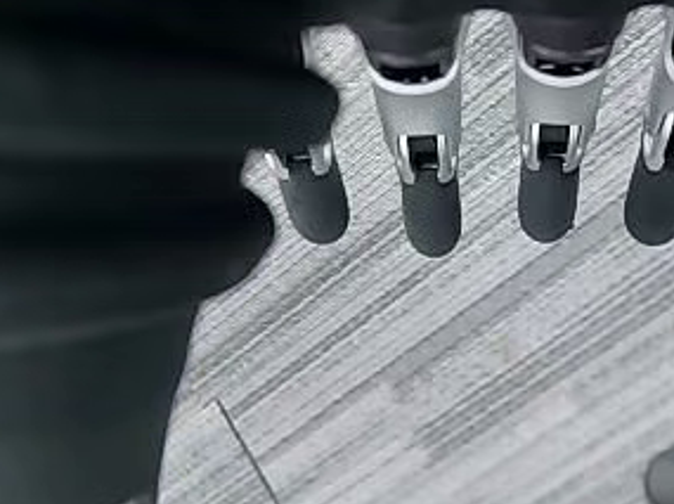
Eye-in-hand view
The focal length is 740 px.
The surface at (568, 446) is how far from the camera?

~55.9 cm

The surface at (535, 322) is how far from the camera?

~58.0 cm

The surface at (112, 202) is how far from the camera?

~5.8 cm

The surface at (303, 79) is how far from the camera?

~6.9 cm

The surface at (559, 249) is how far from the camera?

~58.4 cm

The surface at (292, 370) is how far from the camera?

~67.2 cm

How far from the camera would you say the surface at (83, 360) is?

~6.3 cm

